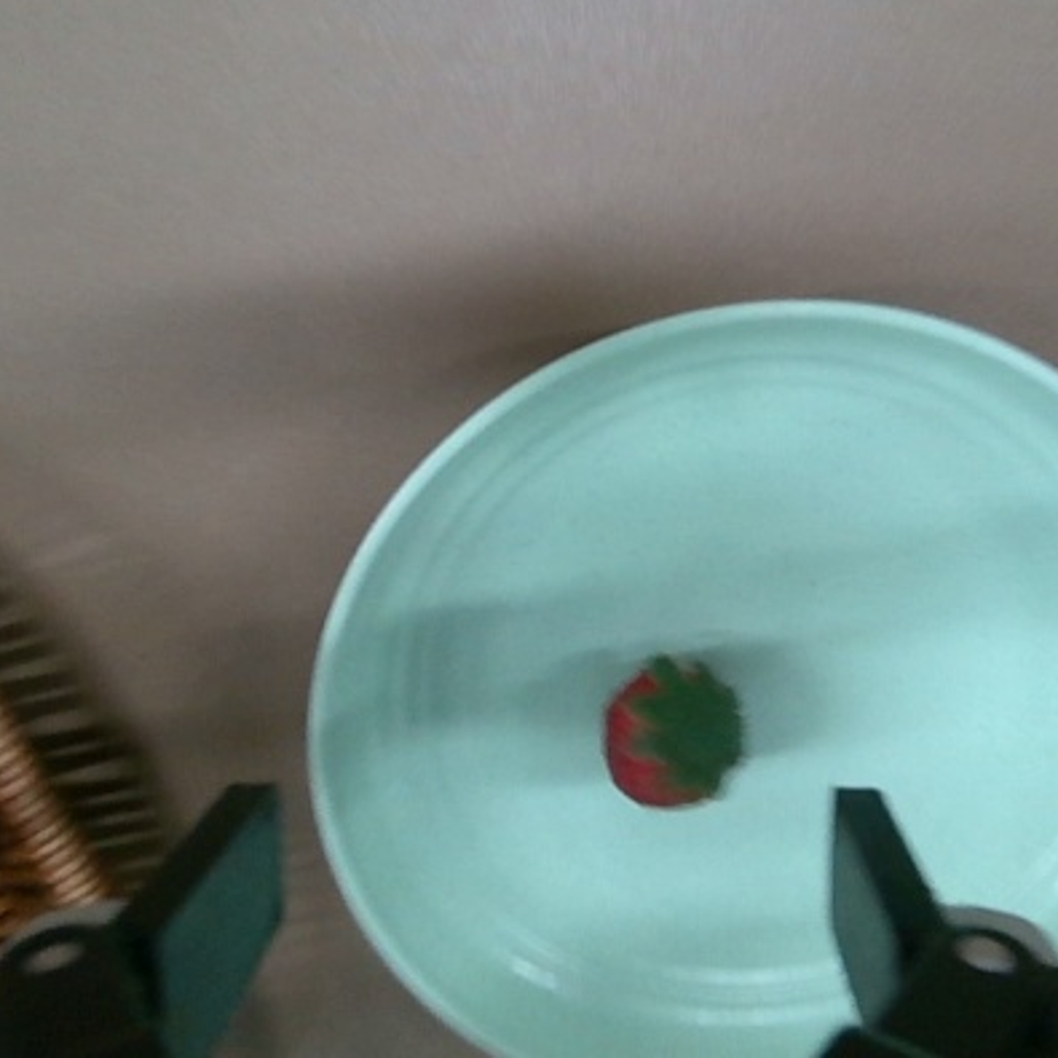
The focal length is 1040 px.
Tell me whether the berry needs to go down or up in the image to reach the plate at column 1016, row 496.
up
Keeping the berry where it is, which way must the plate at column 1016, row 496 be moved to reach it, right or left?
left
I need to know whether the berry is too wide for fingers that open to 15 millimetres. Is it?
yes
